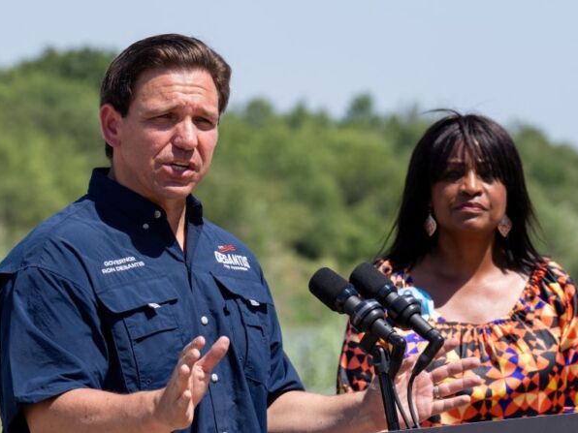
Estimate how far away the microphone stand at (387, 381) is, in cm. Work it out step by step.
Edges: (369, 333), (400, 429)
Physical size across the view ≈ 25.6 cm
Size in the image = √((400 - 369)² + (429 - 333)²) = 101 px
Focal length ≈ 2500 px
Depth = focal length × physical size / size in the image = 2500 × 25.6 / 101 = 633.7 cm
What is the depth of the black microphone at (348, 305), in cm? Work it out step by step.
Edges: (313, 273), (392, 334)
Physical size across the view ≈ 25.2 cm
Size in the image = √((392 - 313)² + (334 - 273)²) = 100 px
Depth = focal length × physical size / size in the image = 2500 × 25.2 / 100 = 630.0 cm
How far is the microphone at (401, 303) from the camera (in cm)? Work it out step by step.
Edges: (355, 266), (441, 344)
Physical size across the view ≈ 29.4 cm
Size in the image = √((441 - 355)² + (344 - 266)²) = 116 px
Depth = focal length × physical size / size in the image = 2500 × 29.4 / 116 = 633.6 cm
